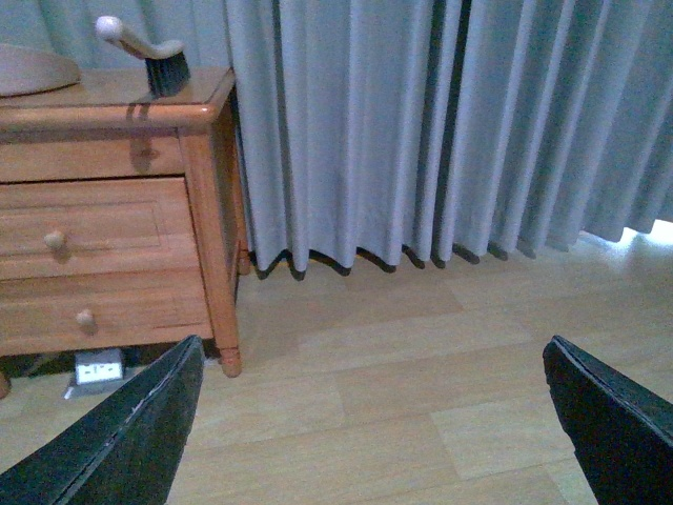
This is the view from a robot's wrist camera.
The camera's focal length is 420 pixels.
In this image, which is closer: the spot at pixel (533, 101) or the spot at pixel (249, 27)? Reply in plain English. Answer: The spot at pixel (249, 27).
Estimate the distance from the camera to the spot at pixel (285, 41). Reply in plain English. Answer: I'd estimate 77.7 cm.
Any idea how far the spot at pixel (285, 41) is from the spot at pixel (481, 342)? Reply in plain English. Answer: Best guess: 73.2 cm.
